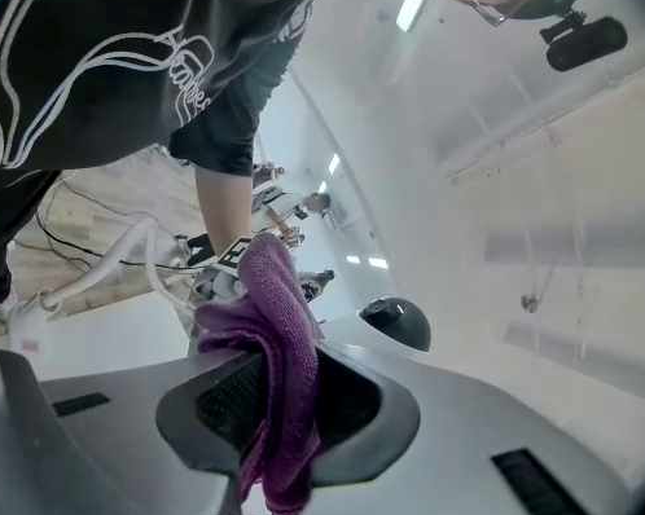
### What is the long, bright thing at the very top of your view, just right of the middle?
A ceiling light

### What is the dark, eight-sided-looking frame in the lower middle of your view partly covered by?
A purple cloth

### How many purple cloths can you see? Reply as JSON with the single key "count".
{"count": 1}

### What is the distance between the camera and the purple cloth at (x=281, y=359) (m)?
0.08

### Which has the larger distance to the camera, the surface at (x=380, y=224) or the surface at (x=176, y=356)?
surface at (x=380, y=224)

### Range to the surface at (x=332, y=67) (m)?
2.33

